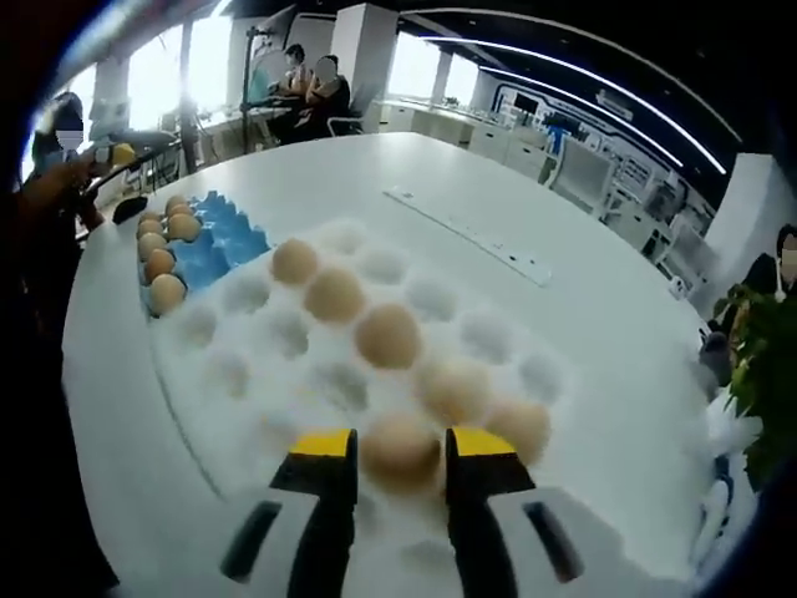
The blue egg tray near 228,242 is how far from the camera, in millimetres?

The range from the camera to the blue egg tray near 228,242 is 219 mm.

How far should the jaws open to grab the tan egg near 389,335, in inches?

Side to side, the width of the tan egg near 389,335 is about 1.6 in.

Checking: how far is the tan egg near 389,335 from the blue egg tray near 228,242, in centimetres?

The blue egg tray near 228,242 lies at a distance from the tan egg near 389,335 of about 19.9 cm.

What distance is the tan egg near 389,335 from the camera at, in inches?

From the viewpoint of this photo, the tan egg near 389,335 is 6.3 in away.

